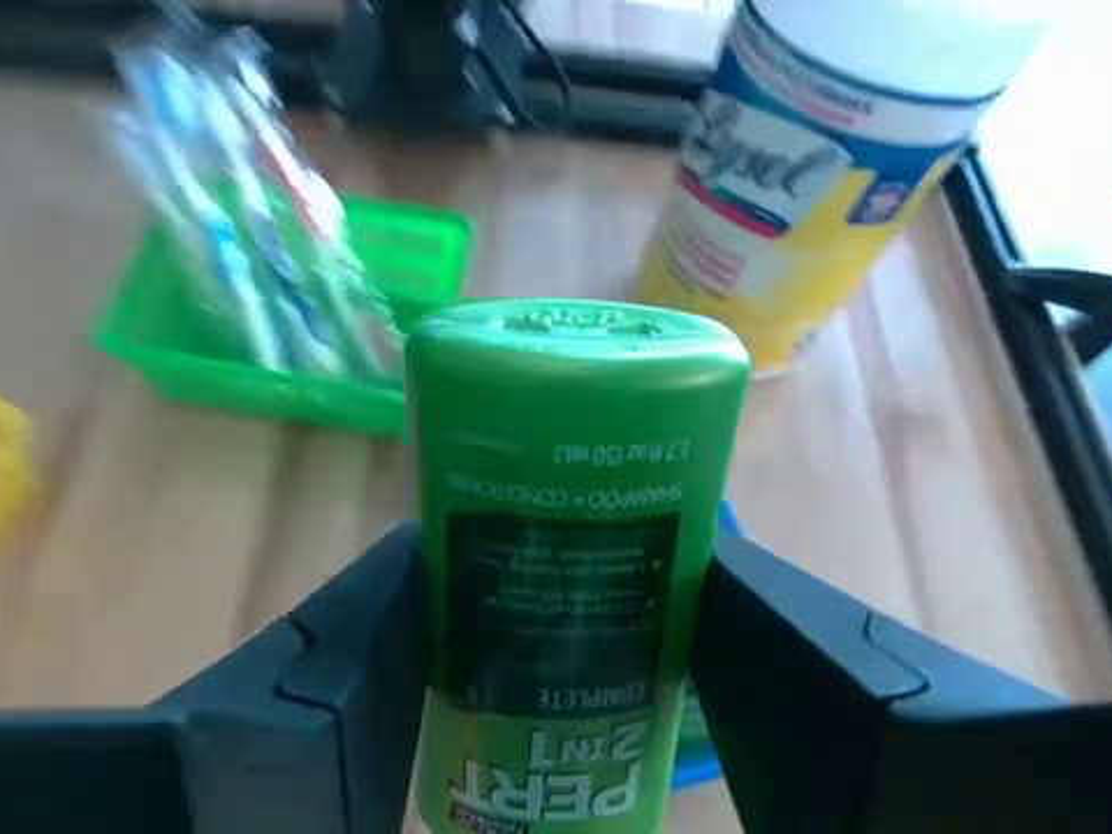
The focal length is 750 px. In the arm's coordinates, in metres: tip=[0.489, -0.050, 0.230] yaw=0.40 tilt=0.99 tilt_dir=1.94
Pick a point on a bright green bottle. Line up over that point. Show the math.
Bright green bottle: at (578, 394)
Spot straight below the gripper: (563, 544)
Offset right in the picture ~ -0.005 m
Offset up in the picture ~ -0.003 m
Picture right, in the arm's axes = (cos(yaw), sin(yaw)) = (cos(0.40), sin(0.40)) = (0.921, 0.389)
Picture up, in the arm's axes = (-sin(yaw), cos(yaw)) = (-0.389, 0.921)
Move = offset right * picture right + offset up * picture up = -0.005 * (0.921, 0.389) + (-0.003) * (-0.389, 0.921) = (-0.003, -0.005) m
Target = tip + move = (0.489, -0.050) + (-0.003, -0.005) = (0.486, -0.055) m
Distance to move = sqrt((-0.003)**2 + (-0.005)**2) = 0.006 m
Already lined up (within 0.02 m)? 0.006 < 0.02, so yes
